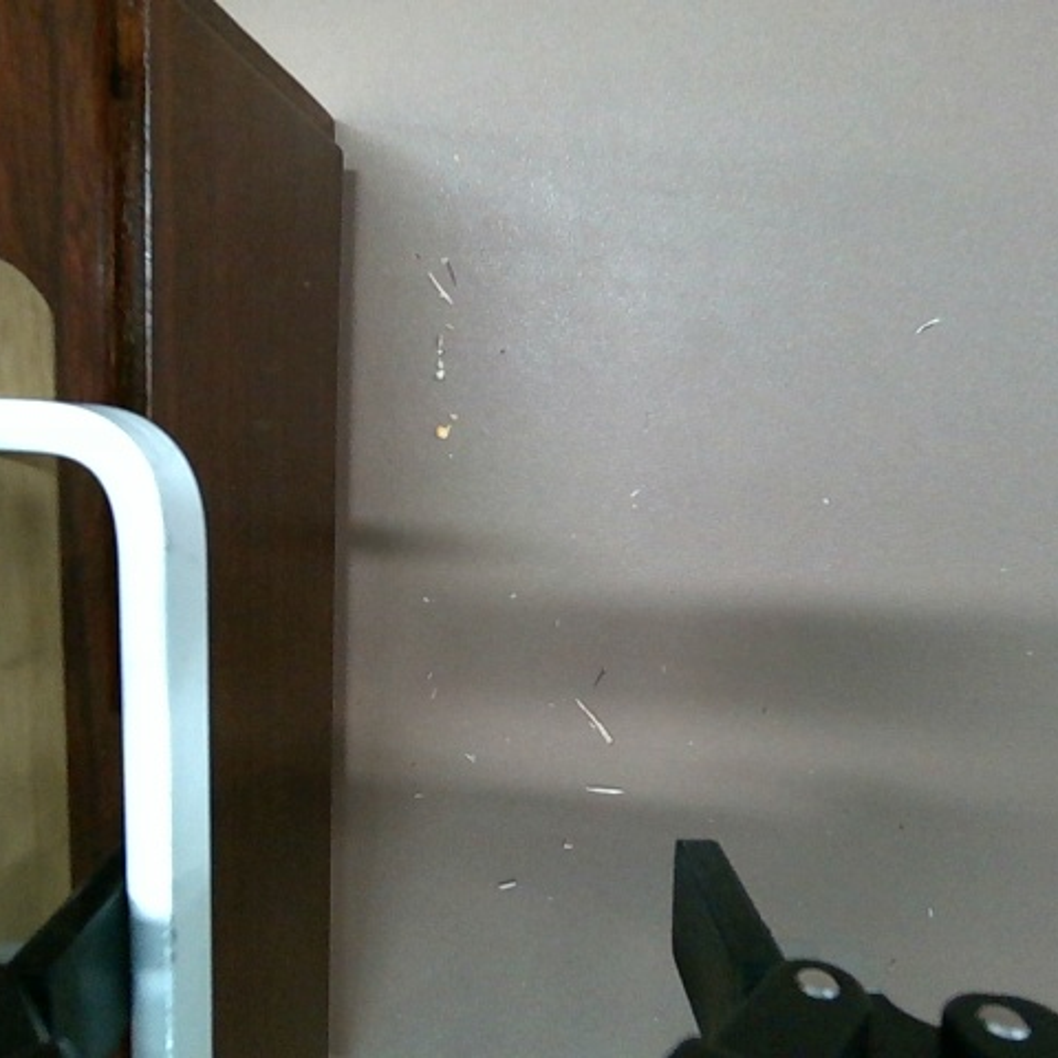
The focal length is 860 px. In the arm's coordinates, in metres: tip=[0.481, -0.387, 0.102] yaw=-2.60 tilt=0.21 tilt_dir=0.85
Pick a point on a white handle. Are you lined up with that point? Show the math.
White handle: pixel (164, 726)
Where the gripper would land: (516, 681)
Gap right in the image ≈ -0.024 m
Gap up in the image ≈ 0.043 m, ignoring height (the point only appears below the landing spot because of the viewpoint)
Image right, in the arm's axes = (cos(yaw), sin(yaw)) = (cos(-2.60), sin(-2.60)) = (-0.857, -0.516)
Image up, in the arm's axes = (-sin(yaw), cos(yaw)) = (0.516, -0.857)
Move = gap right × image right + gap up × image up = -0.024 × (-0.857, -0.516) + 0.043 × (0.516, -0.857) = (0.043, -0.024) m
Target = tip + move = (0.481, -0.387) + (0.043, -0.024) = (0.524, -0.411) m
Distance to move = √(0.043² + (-0.024)²) = 0.049 m
Lined up (within 0.02 m)? 0.049 ≥ 0.02, so no
